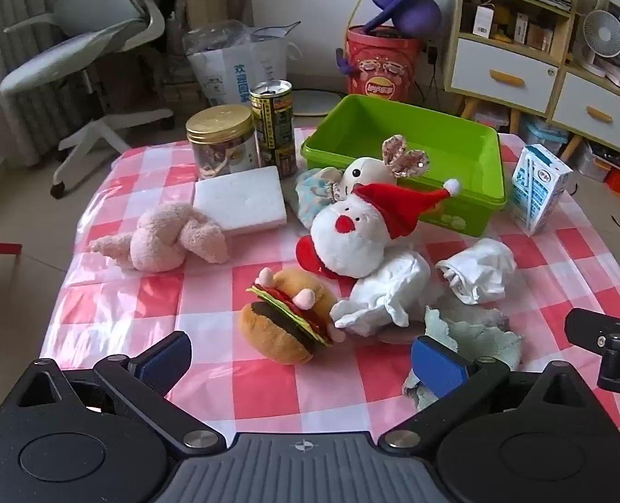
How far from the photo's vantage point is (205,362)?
0.953 ft

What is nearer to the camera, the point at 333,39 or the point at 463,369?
the point at 463,369

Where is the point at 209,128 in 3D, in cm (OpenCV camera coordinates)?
(-11.6, -14.4, 36.8)

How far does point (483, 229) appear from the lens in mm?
378

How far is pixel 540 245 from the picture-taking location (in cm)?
37.7

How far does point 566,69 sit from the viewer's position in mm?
762

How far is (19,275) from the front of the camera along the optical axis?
2.536ft

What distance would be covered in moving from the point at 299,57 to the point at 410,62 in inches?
16.73

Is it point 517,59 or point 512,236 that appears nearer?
point 512,236

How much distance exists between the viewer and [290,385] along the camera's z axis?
27.4cm

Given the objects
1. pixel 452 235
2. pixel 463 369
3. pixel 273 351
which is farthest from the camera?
pixel 452 235

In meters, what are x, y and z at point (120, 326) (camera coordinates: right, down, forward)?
(-0.200, 0.079, 0.316)

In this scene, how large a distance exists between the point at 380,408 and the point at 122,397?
233mm

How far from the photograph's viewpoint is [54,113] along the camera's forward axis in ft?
3.76

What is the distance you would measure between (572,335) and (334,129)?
432 mm

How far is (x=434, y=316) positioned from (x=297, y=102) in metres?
1.25

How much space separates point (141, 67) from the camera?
1.49m

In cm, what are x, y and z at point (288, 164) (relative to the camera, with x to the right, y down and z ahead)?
(-3.0, -11.8, 45.6)

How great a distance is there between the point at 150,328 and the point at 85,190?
38.77 inches

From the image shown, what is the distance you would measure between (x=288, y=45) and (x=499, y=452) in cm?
131.7

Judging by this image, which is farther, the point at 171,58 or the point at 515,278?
the point at 171,58

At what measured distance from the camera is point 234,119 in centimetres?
37.9

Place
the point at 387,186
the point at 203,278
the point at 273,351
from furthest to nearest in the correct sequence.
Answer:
1. the point at 203,278
2. the point at 387,186
3. the point at 273,351
